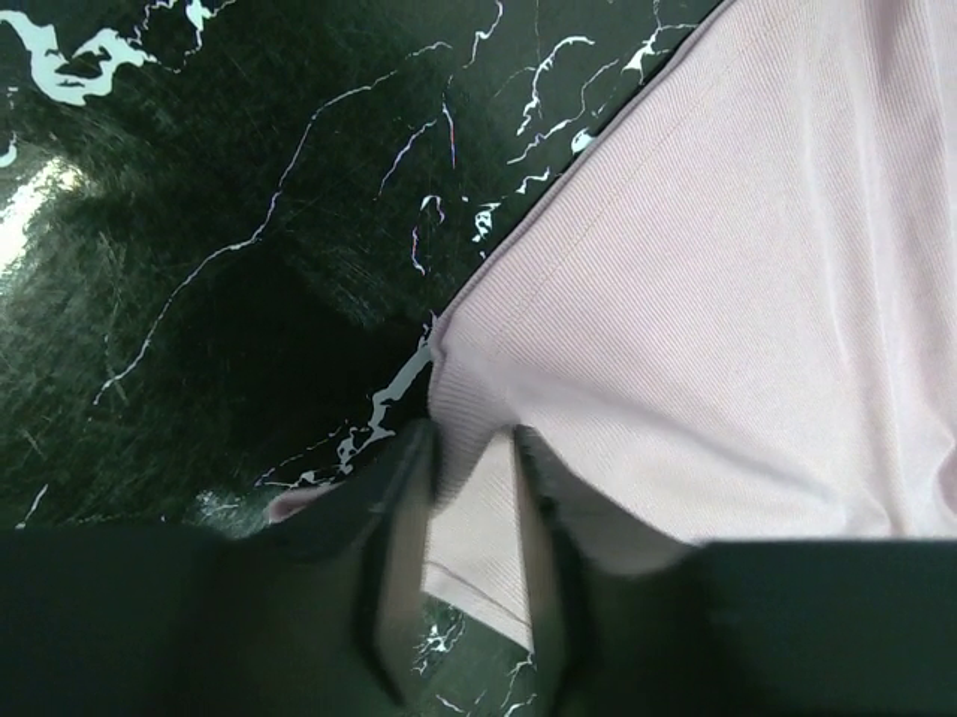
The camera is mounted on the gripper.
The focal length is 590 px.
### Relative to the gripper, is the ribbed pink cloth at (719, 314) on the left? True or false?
false

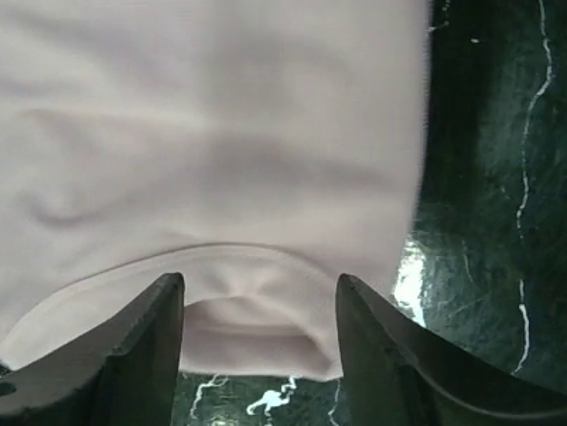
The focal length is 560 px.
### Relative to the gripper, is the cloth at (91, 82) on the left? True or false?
true

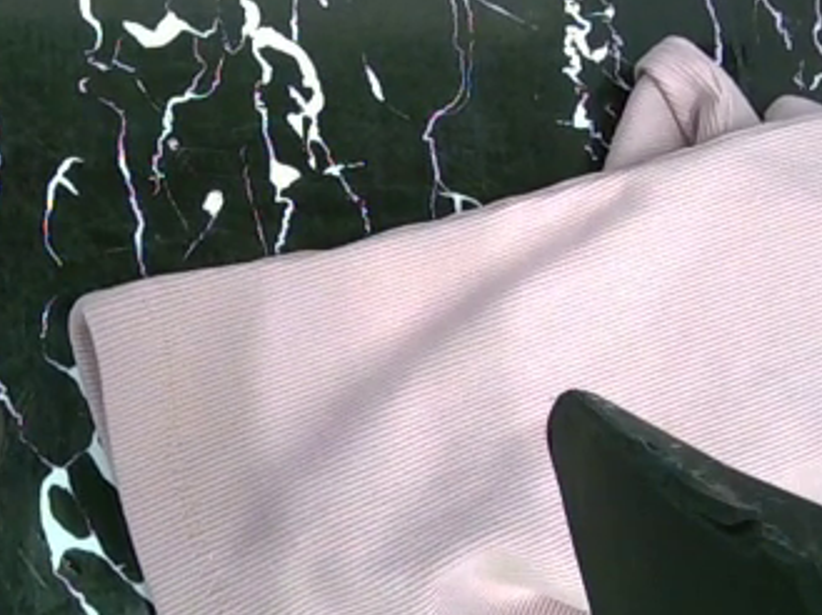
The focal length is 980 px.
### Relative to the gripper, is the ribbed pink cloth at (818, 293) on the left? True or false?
false

